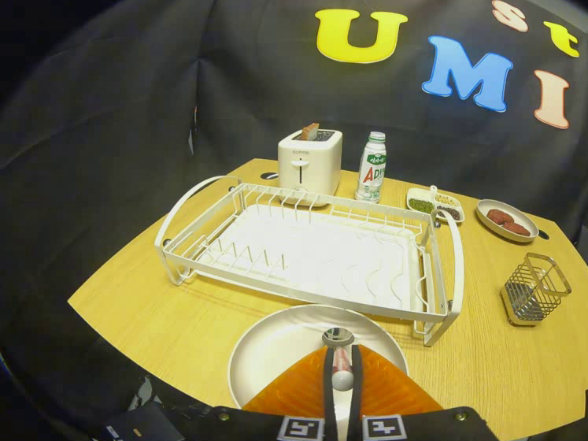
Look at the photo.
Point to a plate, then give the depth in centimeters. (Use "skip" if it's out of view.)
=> column 278, row 348, 25.2 cm
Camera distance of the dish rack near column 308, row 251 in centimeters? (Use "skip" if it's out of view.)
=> 42.9 cm
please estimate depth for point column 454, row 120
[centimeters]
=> 70.2 cm
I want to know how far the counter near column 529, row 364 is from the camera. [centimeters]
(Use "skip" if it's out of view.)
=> 17.6 cm
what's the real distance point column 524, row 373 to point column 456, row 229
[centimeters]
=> 25.1 cm
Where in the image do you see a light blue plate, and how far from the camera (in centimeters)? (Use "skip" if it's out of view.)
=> skip
